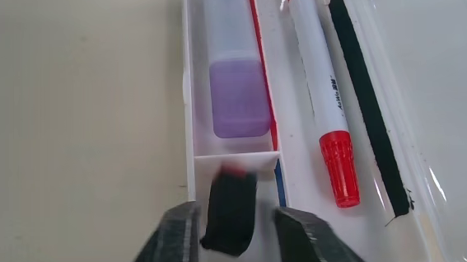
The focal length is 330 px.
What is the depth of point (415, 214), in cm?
12.4
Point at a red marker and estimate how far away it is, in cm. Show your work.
Position in the image: (322, 91)
Edge pixels: (311, 98), (339, 91)
Size in the image = √((339 − 311)² + (98 − 91)²) = 29 px
Actual size ≈ 1.2 cm
Depth = focal length × actual size / size in the image = 330 × 1.2 / 29 = 13.7 cm
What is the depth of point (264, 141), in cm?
14.0
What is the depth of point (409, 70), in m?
0.139
